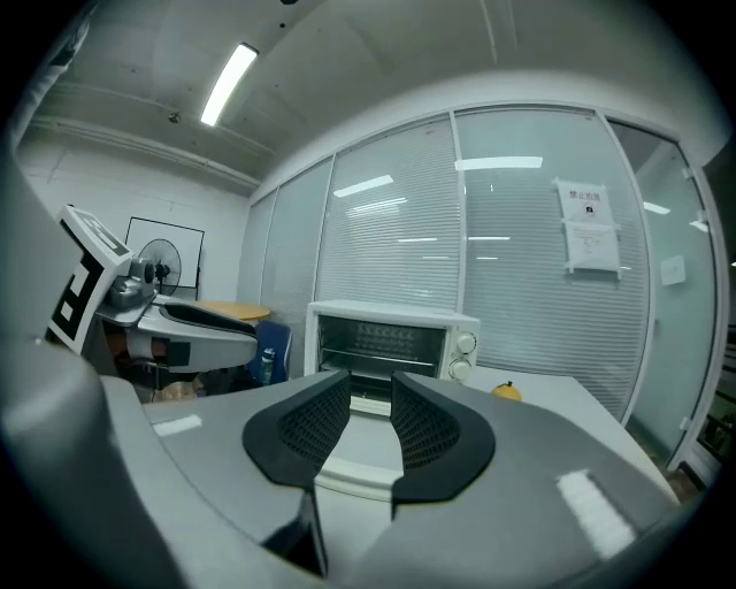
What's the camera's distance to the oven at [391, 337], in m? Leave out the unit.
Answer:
0.610
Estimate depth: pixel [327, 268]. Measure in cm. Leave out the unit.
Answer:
130.5
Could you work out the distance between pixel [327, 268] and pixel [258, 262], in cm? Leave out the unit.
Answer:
138.3
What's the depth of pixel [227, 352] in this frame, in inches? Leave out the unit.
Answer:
4.2
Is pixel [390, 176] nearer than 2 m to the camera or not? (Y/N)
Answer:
Y.
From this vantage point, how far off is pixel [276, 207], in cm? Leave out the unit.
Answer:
193.4
